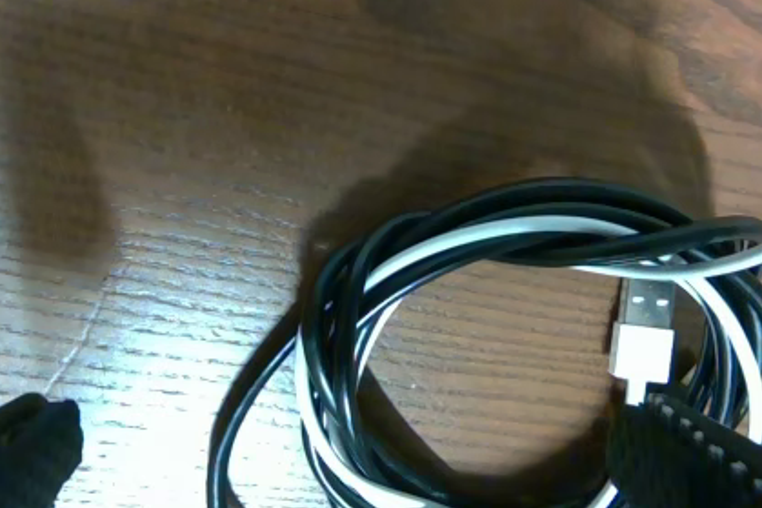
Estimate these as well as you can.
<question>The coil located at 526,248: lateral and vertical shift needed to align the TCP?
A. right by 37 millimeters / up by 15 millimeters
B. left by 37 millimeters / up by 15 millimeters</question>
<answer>A. right by 37 millimeters / up by 15 millimeters</answer>
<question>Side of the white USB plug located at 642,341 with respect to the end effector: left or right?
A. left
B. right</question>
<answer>B. right</answer>
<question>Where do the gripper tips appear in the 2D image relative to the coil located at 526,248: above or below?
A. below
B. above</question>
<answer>A. below</answer>
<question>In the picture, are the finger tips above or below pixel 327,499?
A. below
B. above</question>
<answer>B. above</answer>
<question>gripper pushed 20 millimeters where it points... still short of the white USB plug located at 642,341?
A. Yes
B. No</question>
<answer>A. Yes</answer>
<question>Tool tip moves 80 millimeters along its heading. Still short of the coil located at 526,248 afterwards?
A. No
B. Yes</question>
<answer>A. No</answer>
